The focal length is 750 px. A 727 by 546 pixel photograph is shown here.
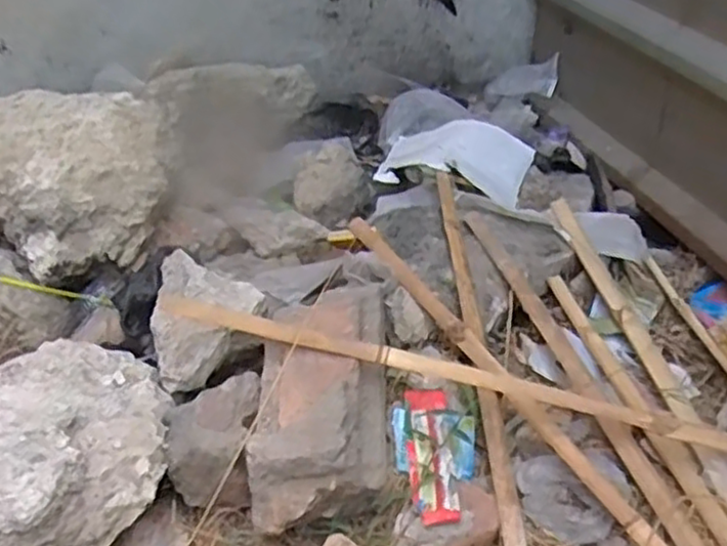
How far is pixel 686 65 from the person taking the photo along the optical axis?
1.162 meters

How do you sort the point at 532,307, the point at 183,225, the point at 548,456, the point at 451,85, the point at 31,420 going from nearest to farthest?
the point at 31,420
the point at 548,456
the point at 532,307
the point at 183,225
the point at 451,85

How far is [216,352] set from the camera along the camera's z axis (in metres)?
1.001

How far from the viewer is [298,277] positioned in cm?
115.9

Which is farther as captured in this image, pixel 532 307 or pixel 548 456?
pixel 532 307

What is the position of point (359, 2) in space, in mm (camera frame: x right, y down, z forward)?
(-7, -536, 1497)

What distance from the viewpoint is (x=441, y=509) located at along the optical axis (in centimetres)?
85.9

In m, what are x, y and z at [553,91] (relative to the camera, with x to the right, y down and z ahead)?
(0.384, -0.367, 1.526)

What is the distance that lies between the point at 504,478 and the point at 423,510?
0.352 ft

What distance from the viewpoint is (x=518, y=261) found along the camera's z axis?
3.808 feet

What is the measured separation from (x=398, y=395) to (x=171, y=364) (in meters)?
0.307

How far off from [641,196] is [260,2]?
793 mm

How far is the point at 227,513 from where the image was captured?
92.3cm

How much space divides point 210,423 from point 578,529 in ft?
1.469

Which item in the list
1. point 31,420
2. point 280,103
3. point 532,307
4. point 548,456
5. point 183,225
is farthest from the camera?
point 280,103

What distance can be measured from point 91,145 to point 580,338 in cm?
76.8

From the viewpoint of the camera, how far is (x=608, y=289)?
117.4 cm

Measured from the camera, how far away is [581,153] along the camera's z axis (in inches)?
55.11

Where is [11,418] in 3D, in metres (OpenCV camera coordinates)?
(-0.382, 0.158, 0.819)

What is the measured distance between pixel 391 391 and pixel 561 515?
0.881 ft

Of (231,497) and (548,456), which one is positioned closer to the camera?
(231,497)

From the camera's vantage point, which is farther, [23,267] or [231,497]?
[23,267]

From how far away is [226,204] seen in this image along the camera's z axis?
1334mm
